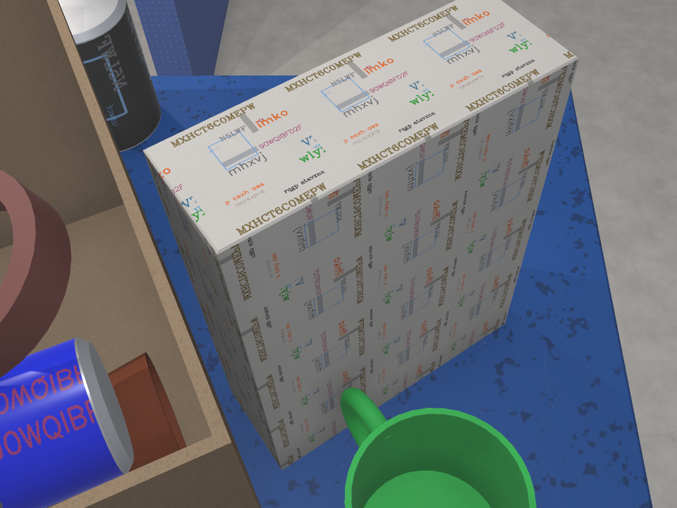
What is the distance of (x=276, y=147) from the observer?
278 millimetres

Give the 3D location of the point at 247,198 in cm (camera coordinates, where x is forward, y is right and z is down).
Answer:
(26.4, -3.2, -1.9)

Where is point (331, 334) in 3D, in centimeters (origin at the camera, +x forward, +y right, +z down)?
(34.2, -0.3, 3.6)

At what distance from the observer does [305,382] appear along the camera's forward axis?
0.36 m

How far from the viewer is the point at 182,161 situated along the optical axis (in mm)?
276

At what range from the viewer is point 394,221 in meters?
0.30

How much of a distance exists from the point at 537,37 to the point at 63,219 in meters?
0.36

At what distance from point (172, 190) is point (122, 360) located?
230 millimetres

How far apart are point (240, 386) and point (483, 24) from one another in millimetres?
215

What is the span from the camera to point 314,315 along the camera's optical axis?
32.0cm

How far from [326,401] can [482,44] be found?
196 mm

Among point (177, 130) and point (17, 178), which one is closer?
point (17, 178)

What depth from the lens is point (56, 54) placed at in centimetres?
42.8

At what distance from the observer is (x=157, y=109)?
1.901 feet

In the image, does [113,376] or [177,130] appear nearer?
[113,376]

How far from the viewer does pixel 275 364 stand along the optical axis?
13.02 inches

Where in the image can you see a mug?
[430, 460]

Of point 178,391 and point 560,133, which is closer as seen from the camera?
point 178,391
